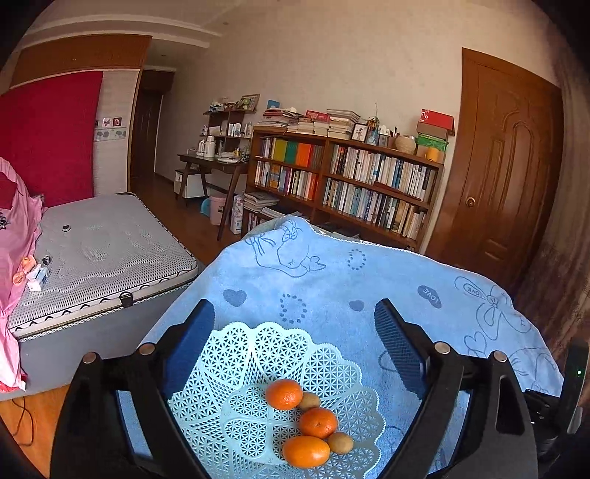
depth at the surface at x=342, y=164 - 1538 millimetres
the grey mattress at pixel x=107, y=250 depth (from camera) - 927 millimetres
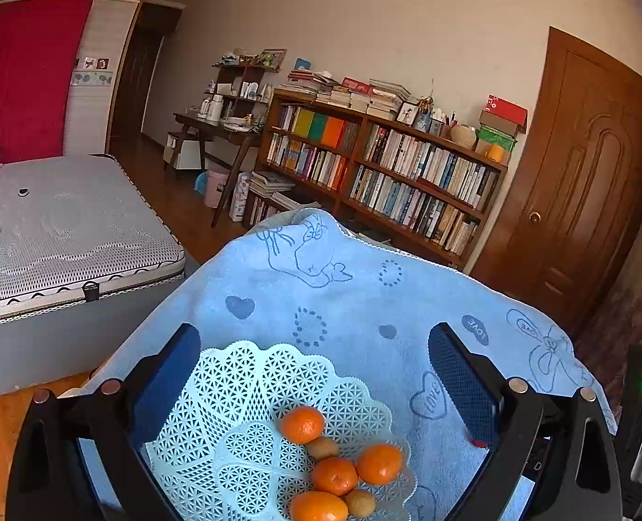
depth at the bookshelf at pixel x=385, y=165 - 1513 millimetres
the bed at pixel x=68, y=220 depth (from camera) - 868 millimetres
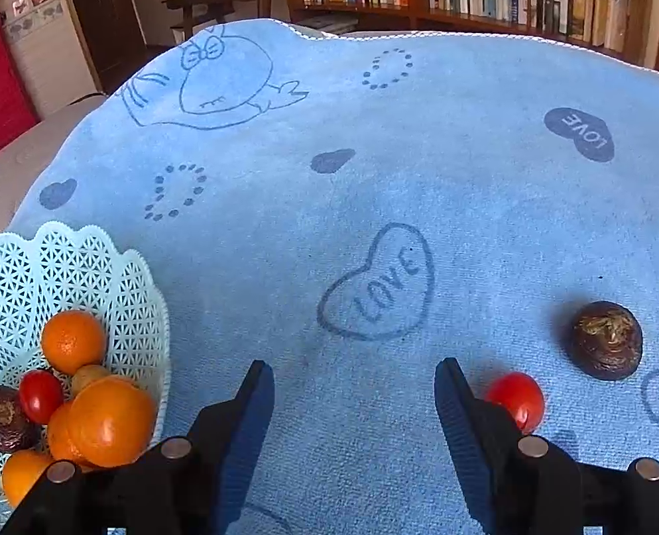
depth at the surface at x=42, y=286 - 220 millimetres
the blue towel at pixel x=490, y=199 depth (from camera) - 245 millimetres
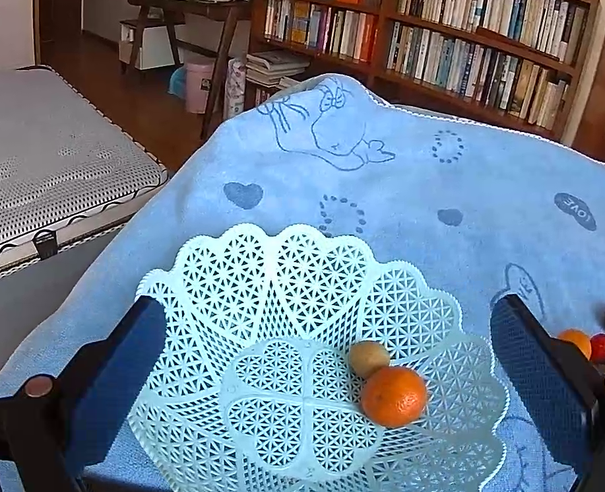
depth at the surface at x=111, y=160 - 1113 millimetres
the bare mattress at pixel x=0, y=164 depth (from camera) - 1001 millimetres
